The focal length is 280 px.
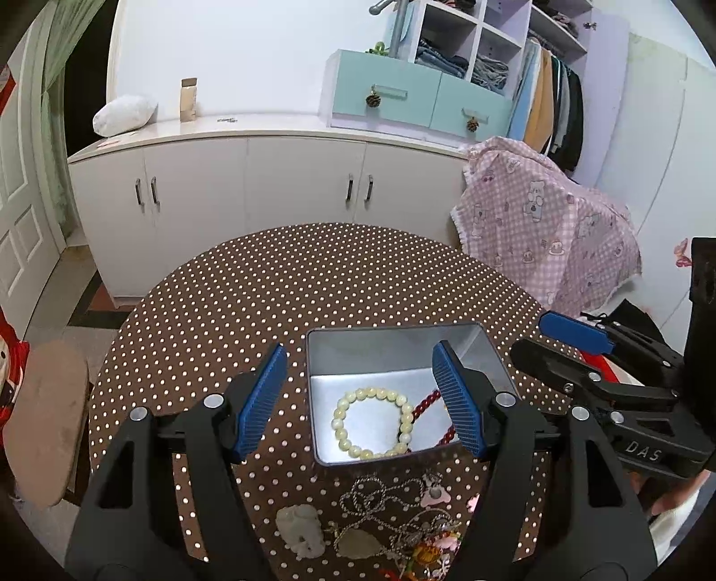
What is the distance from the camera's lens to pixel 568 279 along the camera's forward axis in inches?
29.11

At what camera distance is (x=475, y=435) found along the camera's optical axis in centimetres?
6.5

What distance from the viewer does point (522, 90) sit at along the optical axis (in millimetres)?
803

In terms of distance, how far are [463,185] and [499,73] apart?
56.0 centimetres

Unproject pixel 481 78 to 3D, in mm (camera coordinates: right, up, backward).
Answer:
(487, 792, -821)

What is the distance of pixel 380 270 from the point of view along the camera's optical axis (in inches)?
13.97

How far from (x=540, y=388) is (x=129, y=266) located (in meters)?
1.307

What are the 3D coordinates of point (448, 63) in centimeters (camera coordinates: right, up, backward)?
(32.0, 77.1, -74.5)

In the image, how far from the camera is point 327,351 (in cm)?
19.7

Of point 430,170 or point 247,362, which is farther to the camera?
point 430,170

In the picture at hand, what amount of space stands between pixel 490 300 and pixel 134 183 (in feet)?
3.440

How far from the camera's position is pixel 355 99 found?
786mm

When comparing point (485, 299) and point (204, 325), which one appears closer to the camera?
point (204, 325)

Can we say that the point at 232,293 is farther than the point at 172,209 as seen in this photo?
No

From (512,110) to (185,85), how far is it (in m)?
1.348

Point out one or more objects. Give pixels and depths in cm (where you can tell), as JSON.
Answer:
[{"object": "white carved pendant", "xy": [301, 530]}, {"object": "cream bead bracelet", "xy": [372, 423]}, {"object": "round table", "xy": [269, 277], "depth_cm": 30.8}, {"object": "square metal tin", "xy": [398, 333], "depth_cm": 19.7}, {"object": "pink patterned cloth", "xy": [537, 224], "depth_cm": 71.5}, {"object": "stool", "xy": [45, 420]}]

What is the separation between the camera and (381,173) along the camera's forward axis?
2.901ft

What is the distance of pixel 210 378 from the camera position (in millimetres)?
197
